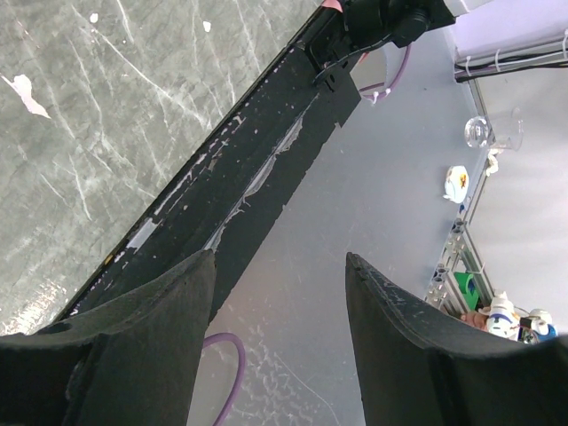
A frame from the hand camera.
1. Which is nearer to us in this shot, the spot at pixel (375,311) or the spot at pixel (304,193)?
spot at pixel (375,311)
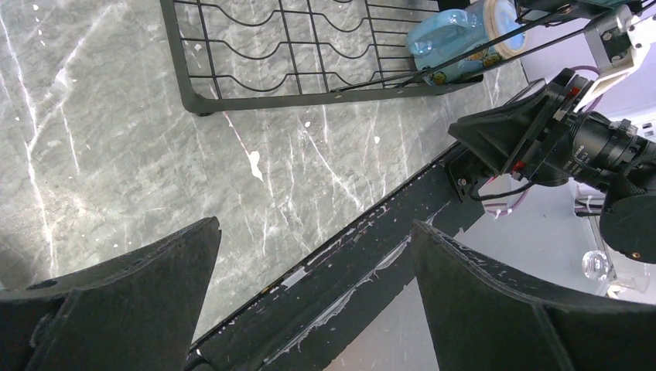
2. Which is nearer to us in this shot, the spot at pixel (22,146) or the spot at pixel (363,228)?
spot at pixel (22,146)
